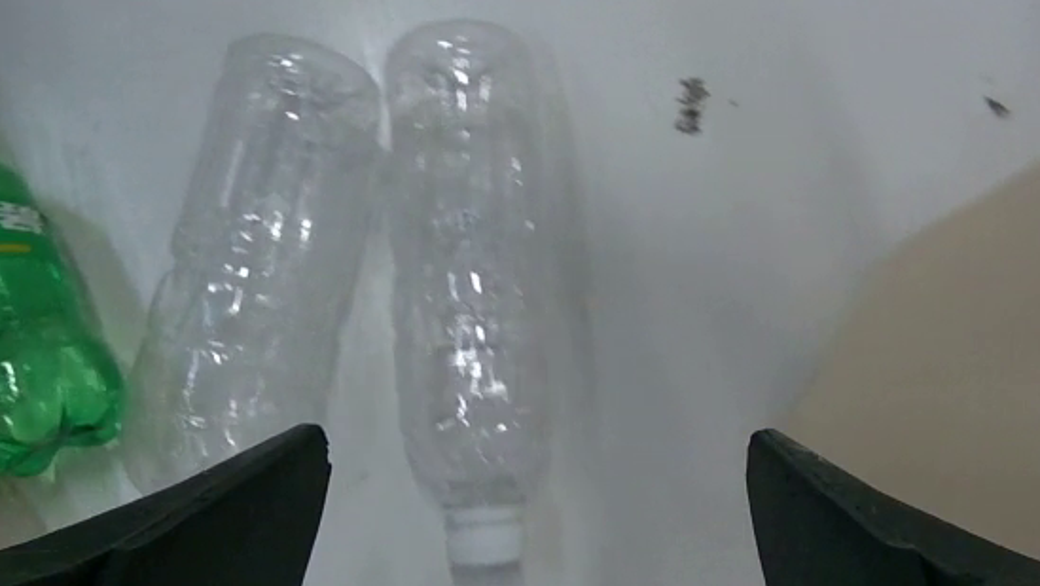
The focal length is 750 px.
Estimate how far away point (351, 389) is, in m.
0.319
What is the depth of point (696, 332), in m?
0.345
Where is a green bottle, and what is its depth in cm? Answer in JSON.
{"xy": [29, 378], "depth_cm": 25.9}
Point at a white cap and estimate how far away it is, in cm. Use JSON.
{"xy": [484, 535], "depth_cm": 27.9}
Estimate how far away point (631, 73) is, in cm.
36.0
